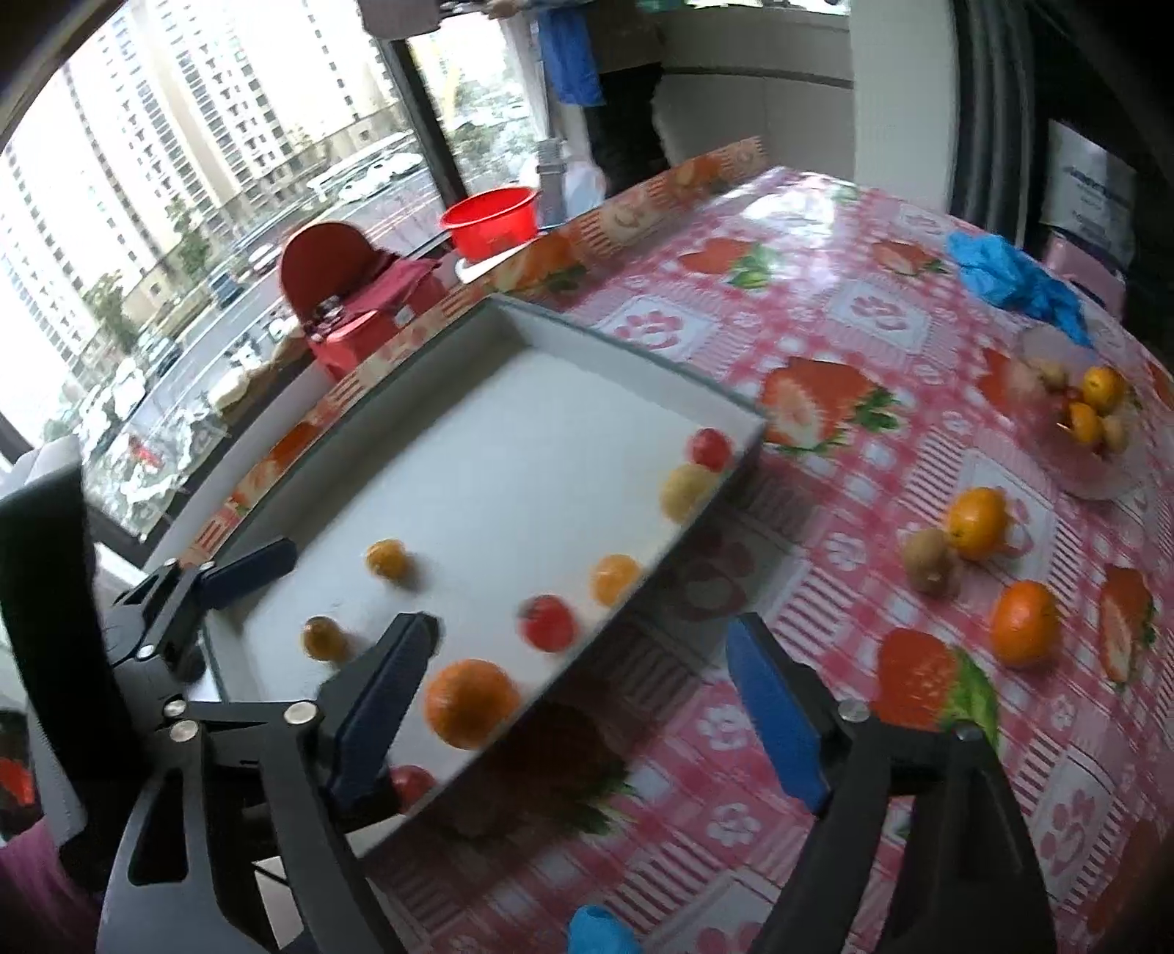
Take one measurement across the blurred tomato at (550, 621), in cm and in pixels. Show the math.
Actual size ≈ 2.2 cm
Edge pixels: (529, 643), (568, 604)
Size in the image = sqrt((568 - 529)^2 + (643 - 604)^2) = 55 px
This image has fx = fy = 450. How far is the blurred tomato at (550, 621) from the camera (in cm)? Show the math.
Depth = focal length * actual size / size in the image = 450 * 2.2 / 55 = 18.0 cm
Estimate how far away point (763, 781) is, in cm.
13.6
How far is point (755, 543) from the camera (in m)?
0.189
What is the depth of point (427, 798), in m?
0.127
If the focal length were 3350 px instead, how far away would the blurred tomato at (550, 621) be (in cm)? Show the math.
Depth = focal length * actual size / size in the image = 3350 * 2.2 / 55 = 134.0 cm
